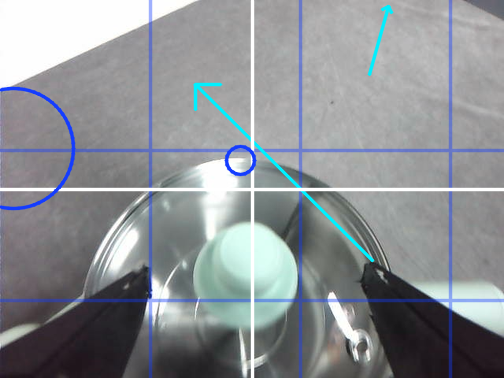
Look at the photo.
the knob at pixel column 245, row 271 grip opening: 4.8 cm
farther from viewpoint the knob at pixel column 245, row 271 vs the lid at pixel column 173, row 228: the lid
